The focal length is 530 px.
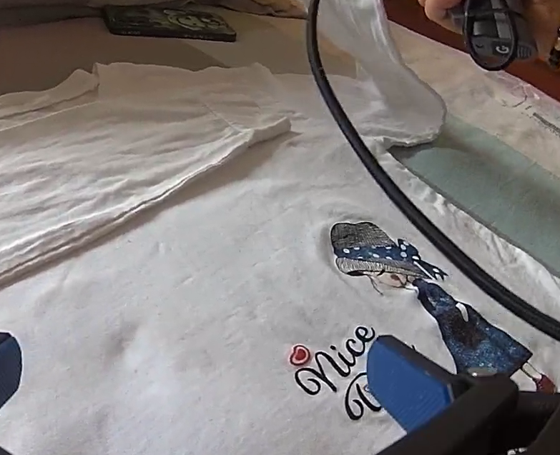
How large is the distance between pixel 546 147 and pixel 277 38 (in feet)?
1.23

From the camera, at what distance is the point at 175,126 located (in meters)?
0.41

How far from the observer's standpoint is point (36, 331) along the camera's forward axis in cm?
23.9

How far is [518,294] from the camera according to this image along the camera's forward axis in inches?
14.53

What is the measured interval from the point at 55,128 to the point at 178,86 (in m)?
0.13

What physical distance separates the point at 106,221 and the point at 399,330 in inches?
7.36

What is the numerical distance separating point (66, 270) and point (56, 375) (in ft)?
0.23

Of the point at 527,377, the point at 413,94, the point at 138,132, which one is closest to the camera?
the point at 527,377

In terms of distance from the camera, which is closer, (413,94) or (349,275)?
(349,275)

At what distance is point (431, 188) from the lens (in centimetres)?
44.7

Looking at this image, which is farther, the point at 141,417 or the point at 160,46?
the point at 160,46

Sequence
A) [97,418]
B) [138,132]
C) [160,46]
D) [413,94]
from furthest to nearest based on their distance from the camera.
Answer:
1. [160,46]
2. [413,94]
3. [138,132]
4. [97,418]

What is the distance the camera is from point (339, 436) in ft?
0.79

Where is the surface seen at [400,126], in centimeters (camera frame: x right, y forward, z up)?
(12.2, 52.1, 10.0)

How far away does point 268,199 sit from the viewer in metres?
0.37

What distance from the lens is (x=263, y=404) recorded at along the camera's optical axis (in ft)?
0.80

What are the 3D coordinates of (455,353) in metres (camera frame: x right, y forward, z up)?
(0.108, 0.305, -0.076)

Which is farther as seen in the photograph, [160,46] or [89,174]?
[160,46]

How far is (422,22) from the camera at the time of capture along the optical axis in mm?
906

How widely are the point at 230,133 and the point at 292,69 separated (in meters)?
0.21

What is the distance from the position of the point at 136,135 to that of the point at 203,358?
0.20 metres

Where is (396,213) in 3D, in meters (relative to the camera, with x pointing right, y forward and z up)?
(0.090, 0.404, 0.010)

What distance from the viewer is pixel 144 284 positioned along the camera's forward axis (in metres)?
0.28
